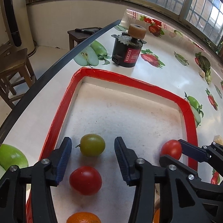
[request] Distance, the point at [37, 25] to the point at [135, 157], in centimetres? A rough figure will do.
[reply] 199 centimetres
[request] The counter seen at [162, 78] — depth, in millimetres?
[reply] 239 millimetres
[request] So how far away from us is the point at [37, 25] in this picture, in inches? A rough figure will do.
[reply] 41 inches
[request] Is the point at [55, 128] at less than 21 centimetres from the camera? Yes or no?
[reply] Yes
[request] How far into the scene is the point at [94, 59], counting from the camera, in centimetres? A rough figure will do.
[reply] 21 centimetres
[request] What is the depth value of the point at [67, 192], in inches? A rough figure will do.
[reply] 4 inches
